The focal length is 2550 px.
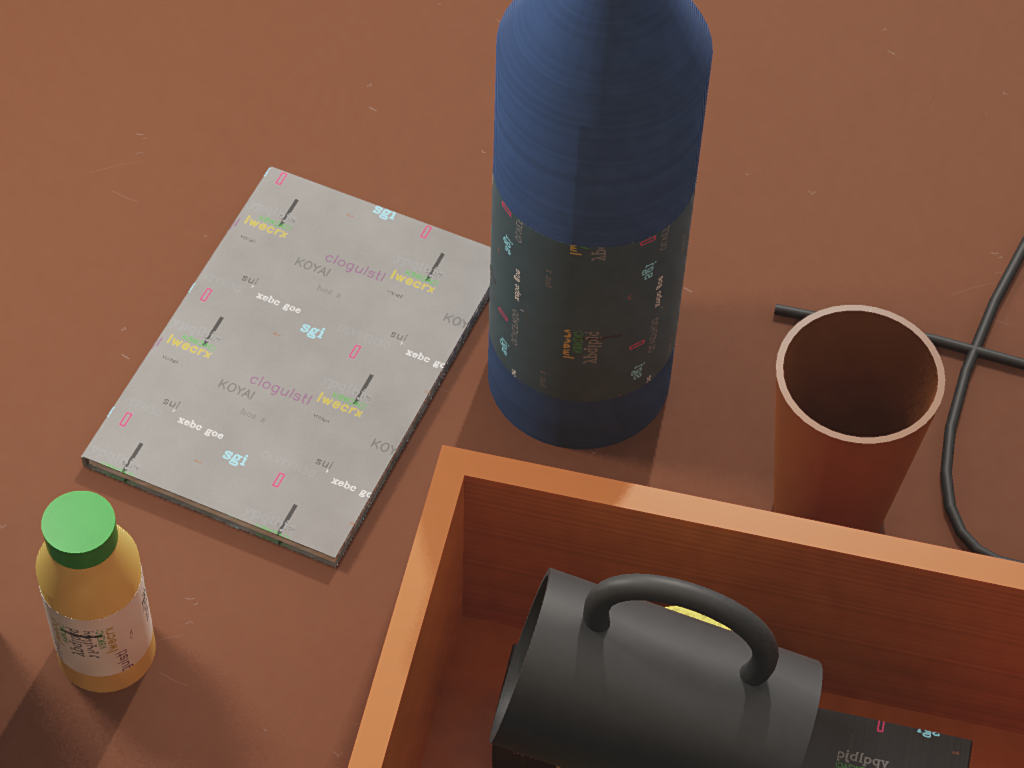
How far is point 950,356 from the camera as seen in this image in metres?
1.24

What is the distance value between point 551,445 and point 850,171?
0.751ft

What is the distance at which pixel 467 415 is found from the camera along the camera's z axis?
3.965ft

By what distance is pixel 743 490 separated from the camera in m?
1.19

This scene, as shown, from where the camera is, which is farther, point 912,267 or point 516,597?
point 912,267

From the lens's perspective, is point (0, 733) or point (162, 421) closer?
point (0, 733)

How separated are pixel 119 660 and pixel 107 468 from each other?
4.56 inches

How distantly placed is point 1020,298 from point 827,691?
0.25 m

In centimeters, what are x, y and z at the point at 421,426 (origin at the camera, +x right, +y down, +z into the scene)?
(-4.3, 2.0, 120.4)

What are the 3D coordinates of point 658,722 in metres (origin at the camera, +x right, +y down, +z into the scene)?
(0.055, 0.127, 0.953)

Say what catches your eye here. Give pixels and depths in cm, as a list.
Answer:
- cup (856,396): 115.4 cm
- bottle (94,594): 105.6 cm

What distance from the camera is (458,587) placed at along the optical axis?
1106 millimetres

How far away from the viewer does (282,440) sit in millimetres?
1187

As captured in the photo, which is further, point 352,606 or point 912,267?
point 912,267

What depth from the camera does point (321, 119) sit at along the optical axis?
1.31 metres

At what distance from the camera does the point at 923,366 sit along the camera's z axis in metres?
1.11

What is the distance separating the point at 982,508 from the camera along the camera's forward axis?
3.890 ft

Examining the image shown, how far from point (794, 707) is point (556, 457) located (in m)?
0.27
